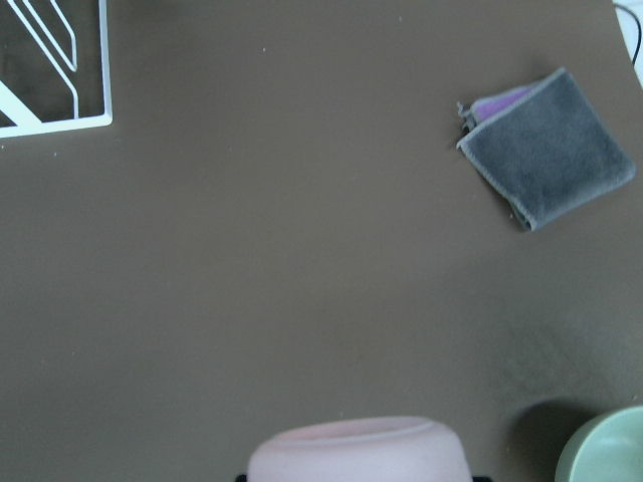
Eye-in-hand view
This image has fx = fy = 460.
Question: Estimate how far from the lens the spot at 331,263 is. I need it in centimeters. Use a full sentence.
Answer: The spot at 331,263 appears at a camera distance of 42.1 cm.

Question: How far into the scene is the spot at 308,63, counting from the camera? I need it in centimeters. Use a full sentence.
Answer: The camera is separated from the spot at 308,63 by 48.9 cm.

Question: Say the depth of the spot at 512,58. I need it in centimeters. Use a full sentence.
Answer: The spot at 512,58 appears at a camera distance of 50.8 cm.

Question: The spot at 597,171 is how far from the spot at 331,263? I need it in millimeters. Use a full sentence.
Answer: The distance of the spot at 331,263 from the spot at 597,171 is about 284 mm.

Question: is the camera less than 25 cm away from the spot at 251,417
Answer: nope

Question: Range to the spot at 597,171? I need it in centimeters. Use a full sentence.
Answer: Along the camera's viewing axis, the spot at 597,171 is 46.3 cm out.

